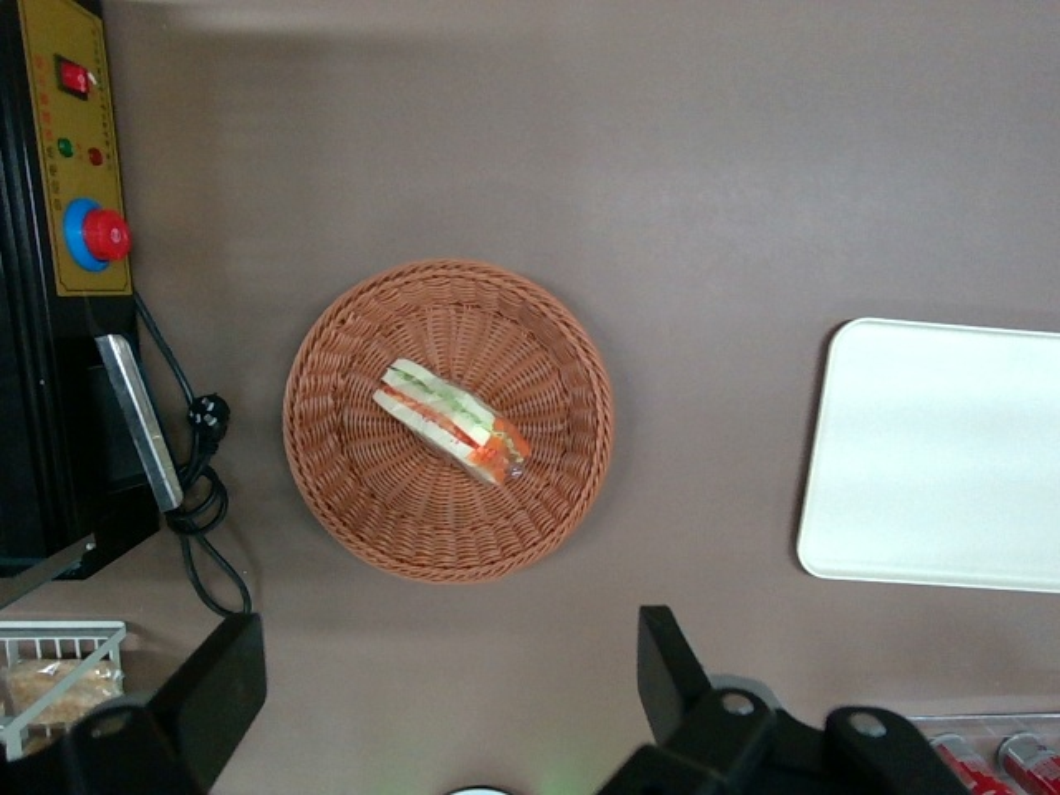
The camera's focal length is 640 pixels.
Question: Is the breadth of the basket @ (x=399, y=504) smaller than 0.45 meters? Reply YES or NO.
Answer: YES

